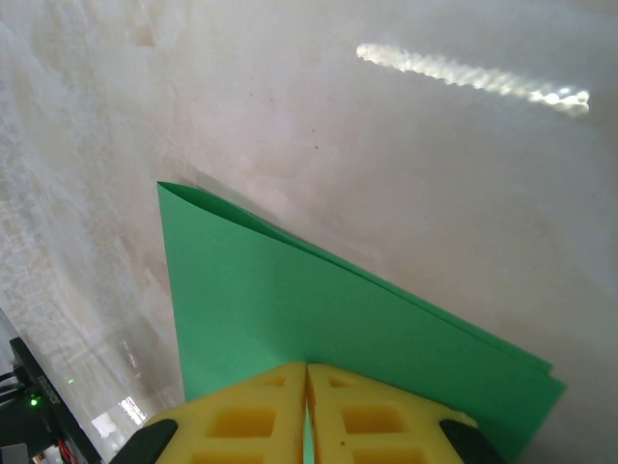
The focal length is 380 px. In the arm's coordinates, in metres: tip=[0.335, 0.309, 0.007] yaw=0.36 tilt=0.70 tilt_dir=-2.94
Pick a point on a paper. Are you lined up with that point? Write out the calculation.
Paper: pixel (291, 309)
Spot straight below the gripper: (312, 379)
Error right in the picture: about -0.003 m
Error up in the picture: about 0.020 m
Picture right, in the arm's axes = (cos(yaw), sin(yaw)) = (cos(0.36), sin(0.36)) = (0.936, 0.352)
Picture up, in the arm's axes = (-sin(yaw), cos(yaw)) = (-0.352, 0.936)
Move = error right * picture right + error up * picture up = -0.003 * (0.936, 0.352) + 0.020 * (-0.352, 0.936) = (-0.010, 0.018) m
New position = tip + move = (0.335, 0.309) + (-0.010, 0.018) = (0.325, 0.327) m
Distance to move = sqrt((-0.010)^2 + 0.018^2) = 0.021 m
Lined up (within 0.02 m)? 0.021 >= 0.02, so no
